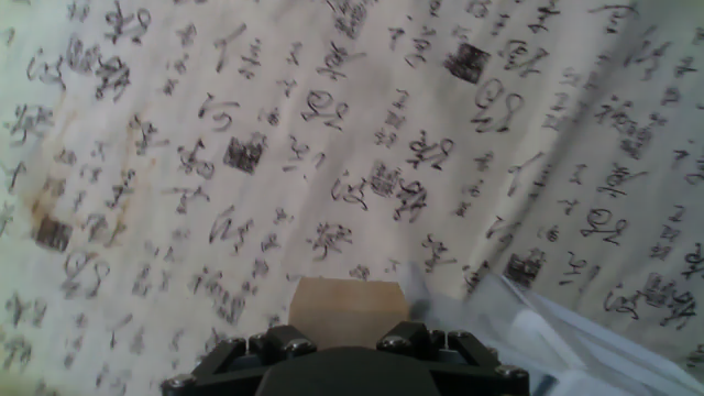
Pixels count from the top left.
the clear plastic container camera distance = 34 centimeters
